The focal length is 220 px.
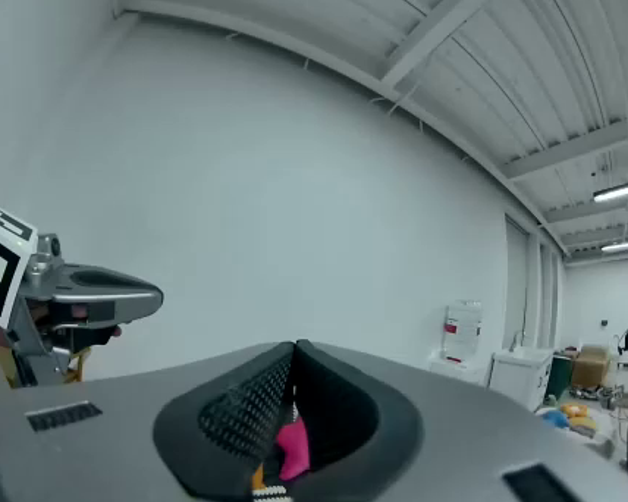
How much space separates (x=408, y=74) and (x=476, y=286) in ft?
7.210

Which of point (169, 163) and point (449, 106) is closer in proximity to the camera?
point (169, 163)

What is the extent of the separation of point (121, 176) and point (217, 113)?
2.174ft

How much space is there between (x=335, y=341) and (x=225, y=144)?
1321 millimetres

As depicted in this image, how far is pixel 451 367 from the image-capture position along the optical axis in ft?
5.195

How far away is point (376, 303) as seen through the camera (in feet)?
4.816

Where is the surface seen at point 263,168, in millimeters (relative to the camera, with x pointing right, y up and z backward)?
(-290, 480, -1201)

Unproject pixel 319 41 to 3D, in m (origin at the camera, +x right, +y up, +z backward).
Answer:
(0.077, 1.601, -1.293)

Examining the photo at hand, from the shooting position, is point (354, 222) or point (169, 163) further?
point (354, 222)

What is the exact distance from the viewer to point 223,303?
1034 mm

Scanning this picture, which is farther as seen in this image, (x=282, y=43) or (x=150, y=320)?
(x=282, y=43)

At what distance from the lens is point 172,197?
0.959m

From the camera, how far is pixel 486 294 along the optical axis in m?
2.213

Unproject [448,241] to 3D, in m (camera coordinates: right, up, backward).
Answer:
(1.259, 0.074, -1.936)

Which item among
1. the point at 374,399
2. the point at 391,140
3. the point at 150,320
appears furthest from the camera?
the point at 391,140

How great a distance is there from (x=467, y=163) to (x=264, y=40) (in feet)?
8.573

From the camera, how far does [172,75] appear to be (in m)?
0.974

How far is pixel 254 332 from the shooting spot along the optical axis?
3.572 feet

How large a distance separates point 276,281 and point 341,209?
62.5 cm

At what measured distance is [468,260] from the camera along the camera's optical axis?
81.78 inches

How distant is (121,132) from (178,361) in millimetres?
1235

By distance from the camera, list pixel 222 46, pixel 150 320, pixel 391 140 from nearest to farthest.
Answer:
pixel 150 320 < pixel 222 46 < pixel 391 140

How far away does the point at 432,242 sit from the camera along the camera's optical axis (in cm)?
181.4
